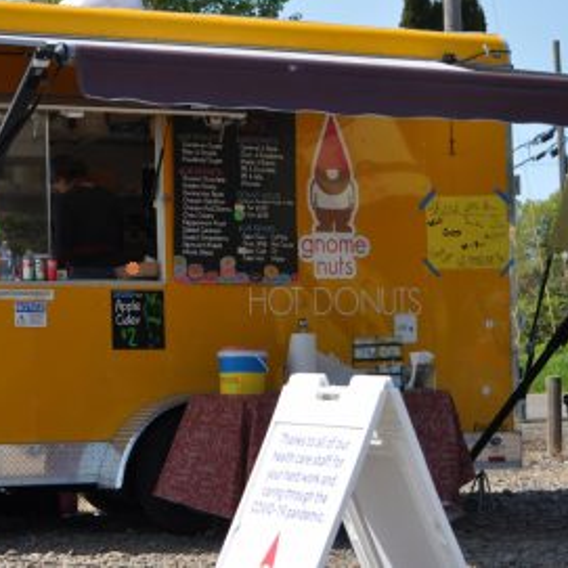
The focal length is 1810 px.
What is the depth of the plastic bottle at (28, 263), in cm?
977.3
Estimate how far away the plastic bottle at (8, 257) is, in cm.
976.6
